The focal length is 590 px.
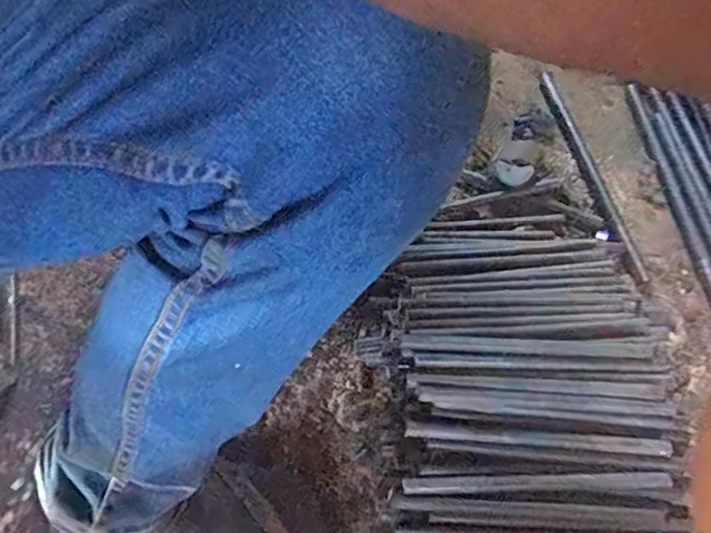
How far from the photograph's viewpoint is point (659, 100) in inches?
28.86

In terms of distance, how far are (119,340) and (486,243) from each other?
43.0cm

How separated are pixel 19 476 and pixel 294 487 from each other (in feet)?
0.83

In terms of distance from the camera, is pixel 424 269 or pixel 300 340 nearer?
pixel 300 340

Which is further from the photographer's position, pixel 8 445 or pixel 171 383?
pixel 8 445

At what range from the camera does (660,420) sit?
18.27 inches

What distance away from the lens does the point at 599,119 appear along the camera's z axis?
0.78 meters

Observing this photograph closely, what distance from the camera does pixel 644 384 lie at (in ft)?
1.54

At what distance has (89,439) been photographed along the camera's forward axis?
14.56 inches

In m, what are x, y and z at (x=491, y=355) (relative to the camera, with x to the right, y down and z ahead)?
(0.110, 0.072, 0.474)

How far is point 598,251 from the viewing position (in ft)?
2.00

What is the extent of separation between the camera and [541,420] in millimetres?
463

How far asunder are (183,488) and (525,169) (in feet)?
1.68

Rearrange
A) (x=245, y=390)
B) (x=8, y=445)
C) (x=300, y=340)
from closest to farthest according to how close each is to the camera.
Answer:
1. (x=300, y=340)
2. (x=245, y=390)
3. (x=8, y=445)

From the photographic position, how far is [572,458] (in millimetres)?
458

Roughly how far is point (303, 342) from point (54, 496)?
24.3 cm

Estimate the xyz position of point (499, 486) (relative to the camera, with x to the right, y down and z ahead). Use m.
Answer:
(0.111, 0.169, 0.453)

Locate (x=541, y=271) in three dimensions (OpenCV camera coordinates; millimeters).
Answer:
(183, 5, 580)

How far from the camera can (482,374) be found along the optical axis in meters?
0.47

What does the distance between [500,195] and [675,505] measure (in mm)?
365

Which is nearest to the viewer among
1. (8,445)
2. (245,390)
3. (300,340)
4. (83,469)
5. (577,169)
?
(300,340)

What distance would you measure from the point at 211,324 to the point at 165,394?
7.0cm
